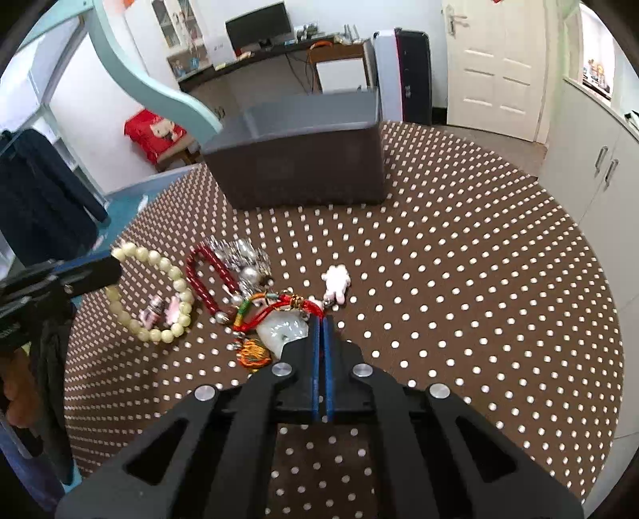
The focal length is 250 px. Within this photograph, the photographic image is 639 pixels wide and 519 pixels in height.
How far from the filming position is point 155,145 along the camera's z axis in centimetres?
131.1

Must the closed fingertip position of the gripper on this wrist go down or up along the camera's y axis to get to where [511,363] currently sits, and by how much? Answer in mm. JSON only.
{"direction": "down", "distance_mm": 21}

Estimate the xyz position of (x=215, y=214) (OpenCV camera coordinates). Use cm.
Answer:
(-10.7, -4.8, 23.6)

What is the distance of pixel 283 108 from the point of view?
19.7cm

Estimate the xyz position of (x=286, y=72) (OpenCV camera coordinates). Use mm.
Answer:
(-275, -1606, 1643)

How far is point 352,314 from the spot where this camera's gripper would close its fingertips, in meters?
0.023

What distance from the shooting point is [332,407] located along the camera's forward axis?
65mm

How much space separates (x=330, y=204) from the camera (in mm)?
200

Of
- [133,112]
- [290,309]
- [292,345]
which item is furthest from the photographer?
[133,112]

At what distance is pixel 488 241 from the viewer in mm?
148

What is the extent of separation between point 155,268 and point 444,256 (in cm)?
25.7

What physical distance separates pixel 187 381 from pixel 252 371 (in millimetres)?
54

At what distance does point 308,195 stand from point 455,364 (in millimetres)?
162

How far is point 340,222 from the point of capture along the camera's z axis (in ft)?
0.617

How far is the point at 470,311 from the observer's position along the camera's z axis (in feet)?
0.408

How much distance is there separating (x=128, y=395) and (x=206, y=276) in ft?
0.419

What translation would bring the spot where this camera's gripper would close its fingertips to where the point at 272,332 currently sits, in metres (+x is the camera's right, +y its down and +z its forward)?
(-0.028, 0.005, 0.008)

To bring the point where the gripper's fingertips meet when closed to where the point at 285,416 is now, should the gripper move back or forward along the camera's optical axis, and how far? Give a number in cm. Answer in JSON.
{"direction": "back", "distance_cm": 6.5}

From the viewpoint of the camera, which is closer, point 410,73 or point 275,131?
point 275,131

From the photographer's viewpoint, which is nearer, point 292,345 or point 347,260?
point 292,345

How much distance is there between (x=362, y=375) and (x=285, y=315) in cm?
7.4

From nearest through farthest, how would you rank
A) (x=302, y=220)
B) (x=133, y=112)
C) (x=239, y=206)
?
(x=302, y=220)
(x=239, y=206)
(x=133, y=112)

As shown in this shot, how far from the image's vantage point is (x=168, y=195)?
29.8 centimetres

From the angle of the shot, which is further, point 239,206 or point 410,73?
point 410,73

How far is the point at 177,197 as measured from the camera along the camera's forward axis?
0.283m

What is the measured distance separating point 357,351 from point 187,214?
0.805 feet

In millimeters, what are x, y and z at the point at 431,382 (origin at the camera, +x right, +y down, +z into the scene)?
(59, 63, 108)
